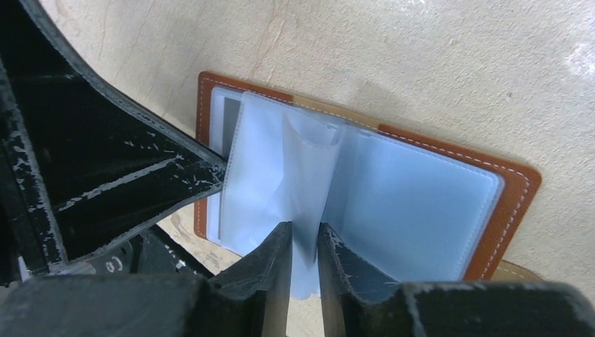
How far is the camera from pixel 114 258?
26.3 cm

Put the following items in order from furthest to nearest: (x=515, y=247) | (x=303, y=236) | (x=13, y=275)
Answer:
(x=303, y=236) > (x=515, y=247) > (x=13, y=275)

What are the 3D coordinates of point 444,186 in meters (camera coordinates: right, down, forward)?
(0.057, 0.007, 0.123)

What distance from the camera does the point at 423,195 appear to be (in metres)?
0.127

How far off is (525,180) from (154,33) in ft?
0.635

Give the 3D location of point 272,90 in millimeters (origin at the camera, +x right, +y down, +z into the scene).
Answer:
(-12, -37, 153)

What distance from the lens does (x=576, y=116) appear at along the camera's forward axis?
99 millimetres

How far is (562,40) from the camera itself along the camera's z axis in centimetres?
9.6

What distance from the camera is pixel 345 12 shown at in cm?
12.6

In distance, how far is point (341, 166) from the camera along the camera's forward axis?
0.447ft

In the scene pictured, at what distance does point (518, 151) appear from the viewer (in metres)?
0.110

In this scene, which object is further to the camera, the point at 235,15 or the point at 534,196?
the point at 235,15

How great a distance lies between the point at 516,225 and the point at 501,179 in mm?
19

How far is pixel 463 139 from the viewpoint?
118 mm

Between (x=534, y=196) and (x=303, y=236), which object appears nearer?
(x=534, y=196)

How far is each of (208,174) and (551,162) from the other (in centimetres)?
13.8

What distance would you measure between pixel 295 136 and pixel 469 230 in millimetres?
79

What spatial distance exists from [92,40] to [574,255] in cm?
27.9

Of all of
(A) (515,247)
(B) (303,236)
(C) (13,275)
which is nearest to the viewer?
(C) (13,275)

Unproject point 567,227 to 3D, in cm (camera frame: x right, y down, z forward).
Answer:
(9.6, 2.1, 10.9)

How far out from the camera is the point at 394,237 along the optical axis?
0.448ft

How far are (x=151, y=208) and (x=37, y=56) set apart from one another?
0.069 m

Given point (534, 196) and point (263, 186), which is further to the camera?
point (263, 186)
